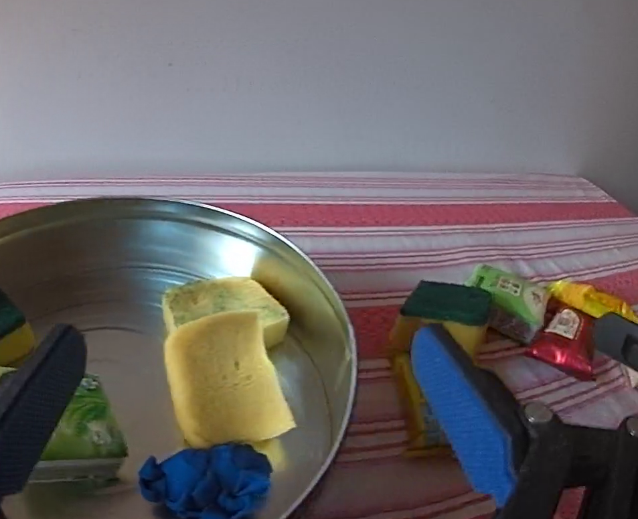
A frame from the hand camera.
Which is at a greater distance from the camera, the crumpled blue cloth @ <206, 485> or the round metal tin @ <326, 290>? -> the round metal tin
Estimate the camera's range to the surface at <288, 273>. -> around 23.6 centimeters
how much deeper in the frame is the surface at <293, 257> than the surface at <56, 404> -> around 15.1 centimeters
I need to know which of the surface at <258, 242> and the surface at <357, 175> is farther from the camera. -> the surface at <357, 175>
